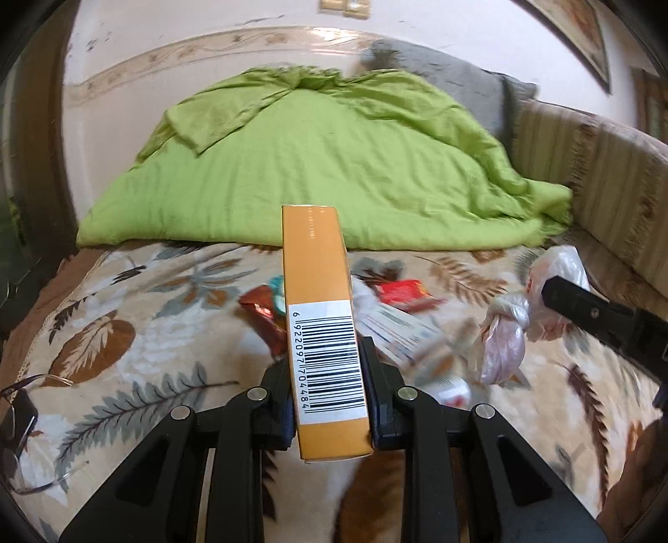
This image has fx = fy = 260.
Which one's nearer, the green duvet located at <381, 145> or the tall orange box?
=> The tall orange box
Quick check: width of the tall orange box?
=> 23 millimetres
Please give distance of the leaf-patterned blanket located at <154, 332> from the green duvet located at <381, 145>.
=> 569 millimetres
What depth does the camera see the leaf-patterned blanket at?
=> 254 millimetres
